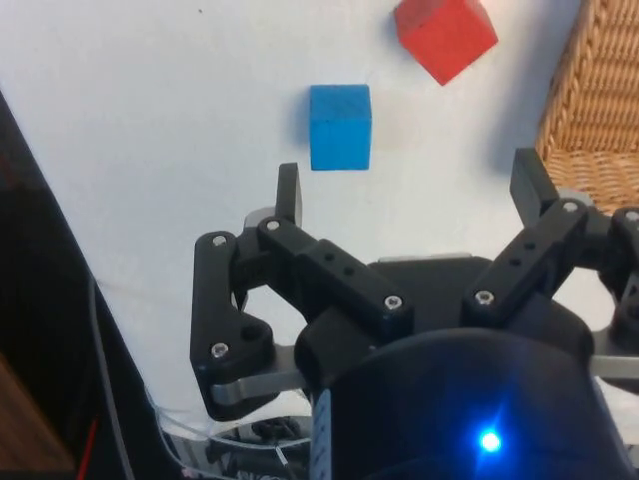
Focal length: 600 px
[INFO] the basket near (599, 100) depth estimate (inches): 19.2
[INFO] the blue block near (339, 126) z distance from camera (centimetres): 46.6
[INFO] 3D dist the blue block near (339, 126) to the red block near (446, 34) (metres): 0.102
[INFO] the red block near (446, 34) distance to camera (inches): 16.3
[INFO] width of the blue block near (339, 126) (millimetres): 49
